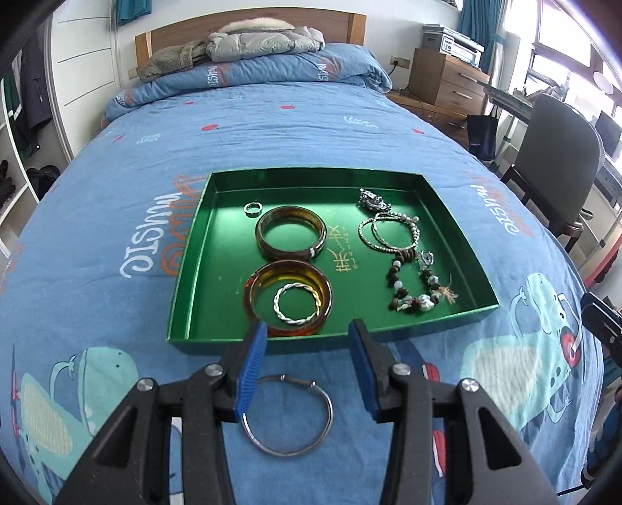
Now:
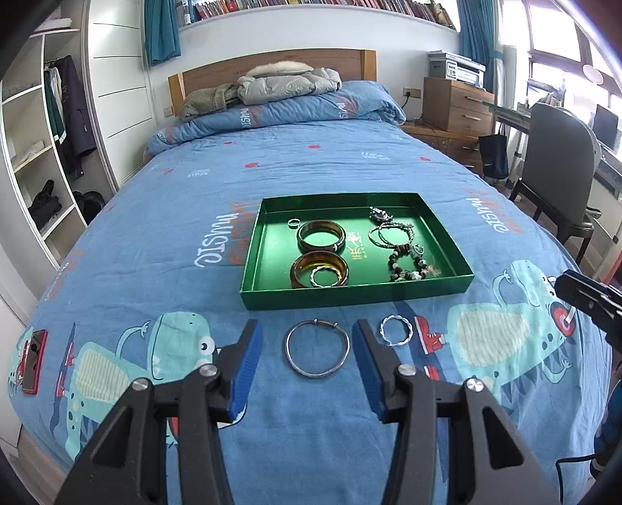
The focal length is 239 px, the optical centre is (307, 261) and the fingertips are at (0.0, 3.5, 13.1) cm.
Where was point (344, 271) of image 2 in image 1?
[325, 294]
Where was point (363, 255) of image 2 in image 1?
[352, 264]
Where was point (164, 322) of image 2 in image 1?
[89, 360]
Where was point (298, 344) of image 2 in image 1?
[260, 411]
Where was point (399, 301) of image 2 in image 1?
[402, 341]
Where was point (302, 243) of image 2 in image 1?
[263, 245]
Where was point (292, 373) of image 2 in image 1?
[254, 450]
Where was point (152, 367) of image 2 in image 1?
[86, 421]
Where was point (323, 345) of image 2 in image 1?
[295, 413]
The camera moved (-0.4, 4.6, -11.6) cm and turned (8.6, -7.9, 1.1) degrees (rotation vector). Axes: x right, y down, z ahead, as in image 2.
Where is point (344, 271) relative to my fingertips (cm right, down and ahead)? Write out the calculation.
Match in image 1: (325, 294)
Lens distortion: small
With the camera's turn undone = (325, 294) rotated by (-8.6, 7.9, -1.1) degrees = (361, 332)
Parallax in y = 332 - 271 = 61 px
Pixels from centre = 332 - 261 = 71 px
Depth = (focal length * move down - pixels from centre * move ahead) / parallax = (239 * 4.6 - 71 * (-11.6)) / 61 = (1099.4 - (-823.6)) / 61 = 1923 / 61 = 31.5 cm
Right of the camera = (x - centre x) * depth / focal length = (344 - 307) * 31.5 / 239 = 4.9 cm
Down from the camera = (y - centre y) * depth / focal length = (271 - 261) * 31.5 / 239 = 1.3 cm
Offset = (right, down, depth) - fingertips = (4.9, 1.3, 31.5) - (0.0, 3.5, 13.1) = (4.9, -2.2, 18.4) cm
Between the fingers? no
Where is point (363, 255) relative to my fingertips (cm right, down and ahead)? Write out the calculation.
Match in image 1: (352, 264)
Lens distortion: small
With the camera's turn undone = (352, 264) rotated by (-8.6, 7.9, -1.1) degrees = (389, 300)
Parallax in y = 300 - 255 = 45 px
Pixels from centre = 300 - 261 = 39 px
Depth = (focal length * move down - pixels from centre * move ahead) / parallax = (239 * 4.6 - 39 * (-11.6)) / 45 = (1099.4 - (-452.4)) / 45 = 1551.8 / 45 = 34.5 cm
Right of the camera ≈ 8.2 cm
Down from the camera ≈ -1.0 cm
Offset = (right, down, depth) - fingertips = (8.2, -1.0, 34.5) - (0.0, 3.5, 13.1) = (8.2, -4.5, 21.4) cm
Between the fingers? no
